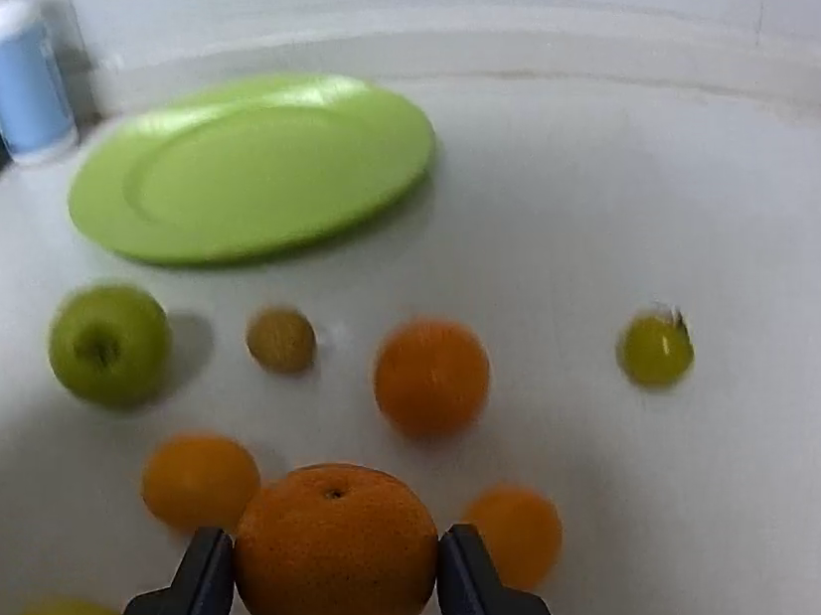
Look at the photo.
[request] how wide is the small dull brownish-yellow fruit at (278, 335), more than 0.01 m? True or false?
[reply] True
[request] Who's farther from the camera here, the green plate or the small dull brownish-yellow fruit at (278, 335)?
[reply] The green plate is more distant.
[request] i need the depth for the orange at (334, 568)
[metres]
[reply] It's 0.106 m away.
